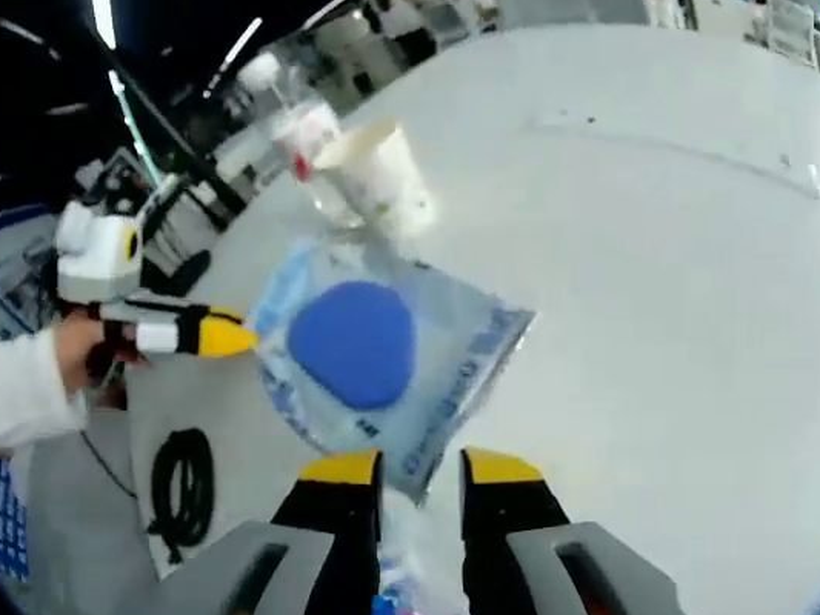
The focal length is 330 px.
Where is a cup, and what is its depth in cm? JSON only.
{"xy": [366, 162], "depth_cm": 19.0}
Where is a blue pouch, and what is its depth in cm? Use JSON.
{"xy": [465, 331], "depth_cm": 16.2}
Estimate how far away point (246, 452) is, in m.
0.193
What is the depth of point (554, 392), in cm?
13.5
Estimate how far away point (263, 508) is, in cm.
16.0
